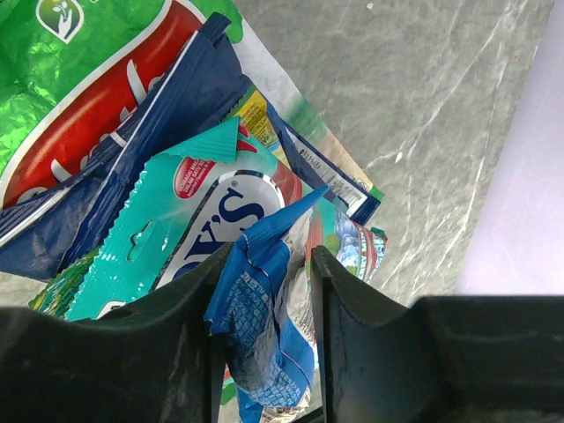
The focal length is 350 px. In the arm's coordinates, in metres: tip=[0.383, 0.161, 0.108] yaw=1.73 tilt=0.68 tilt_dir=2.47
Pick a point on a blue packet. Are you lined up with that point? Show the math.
Blue packet: at (259, 308)
Spot straight below the gripper: (281, 248)
Gap right in the image ≈ -0.027 m
Gap up in the image ≈ 0.003 m
Image right, in the arm's axes = (cos(yaw), sin(yaw)) = (cos(1.73), sin(1.73)) = (-0.159, 0.987)
Image up, in the arm's axes = (-sin(yaw), cos(yaw)) = (-0.987, -0.159)
Move = gap right * image right + gap up * image up = -0.027 * (-0.159, 0.987) + 0.003 * (-0.987, -0.159) = (0.001, -0.027) m
Goal = tip + move = (0.383, 0.161) + (0.001, -0.027) = (0.384, 0.134) m
Length of the move = sqrt(0.001^2 + (-0.027)^2) = 0.027 m
Lined up (within 0.02 m)? 0.027 >= 0.02, so no
